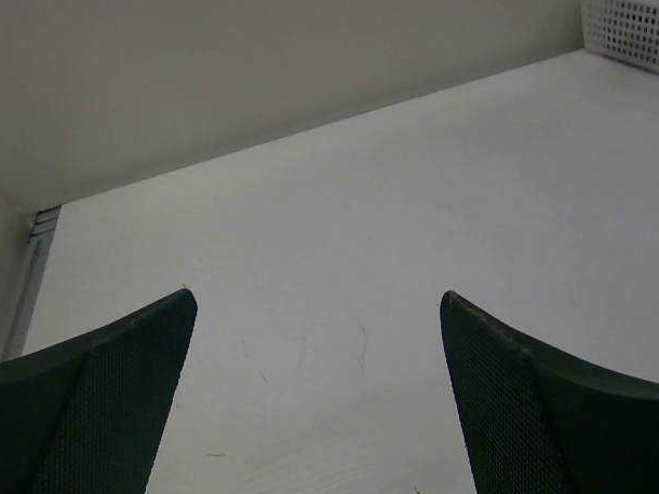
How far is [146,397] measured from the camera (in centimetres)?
11.4

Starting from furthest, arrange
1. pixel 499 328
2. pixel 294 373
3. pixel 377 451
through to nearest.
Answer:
pixel 294 373
pixel 377 451
pixel 499 328

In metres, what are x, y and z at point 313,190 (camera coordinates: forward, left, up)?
(0.529, 0.019, 0.070)

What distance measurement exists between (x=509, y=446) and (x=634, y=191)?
0.451 meters

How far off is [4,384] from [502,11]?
2.610ft

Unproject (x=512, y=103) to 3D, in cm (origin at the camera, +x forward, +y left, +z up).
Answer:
(61.5, -26.7, 21.0)

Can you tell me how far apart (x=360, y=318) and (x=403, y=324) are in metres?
0.038

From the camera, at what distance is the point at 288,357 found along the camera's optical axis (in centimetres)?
35.1

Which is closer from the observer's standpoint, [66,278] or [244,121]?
[66,278]

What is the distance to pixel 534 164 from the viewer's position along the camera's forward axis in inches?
19.47

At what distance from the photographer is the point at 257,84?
0.619 metres

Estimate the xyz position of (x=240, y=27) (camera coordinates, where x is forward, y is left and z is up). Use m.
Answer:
(0.563, 0.118, 0.292)

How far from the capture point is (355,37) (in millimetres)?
622

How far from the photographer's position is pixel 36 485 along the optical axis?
7.3 centimetres

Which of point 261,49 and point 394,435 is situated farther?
point 261,49

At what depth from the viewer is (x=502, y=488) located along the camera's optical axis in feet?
0.313

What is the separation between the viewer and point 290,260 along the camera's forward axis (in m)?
0.440

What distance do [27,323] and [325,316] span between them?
319 mm

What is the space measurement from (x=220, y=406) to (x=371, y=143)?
1.318ft

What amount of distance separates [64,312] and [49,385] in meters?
0.426

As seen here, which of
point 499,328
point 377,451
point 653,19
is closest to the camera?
point 499,328

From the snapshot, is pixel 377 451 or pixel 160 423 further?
pixel 377 451

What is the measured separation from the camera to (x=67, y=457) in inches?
3.17
